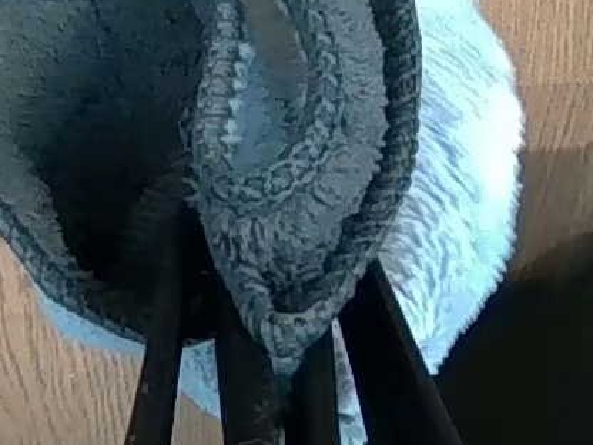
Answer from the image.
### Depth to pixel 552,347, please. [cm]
Maybe 49.6 centimetres.

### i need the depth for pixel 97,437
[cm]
62.6 centimetres or so.

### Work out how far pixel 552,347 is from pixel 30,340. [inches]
About 11.9 inches apart.

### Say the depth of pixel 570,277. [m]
About 0.600 metres from the camera.

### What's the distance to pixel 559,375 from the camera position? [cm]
It's 46.4 centimetres away.

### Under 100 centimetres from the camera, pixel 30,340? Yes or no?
Yes

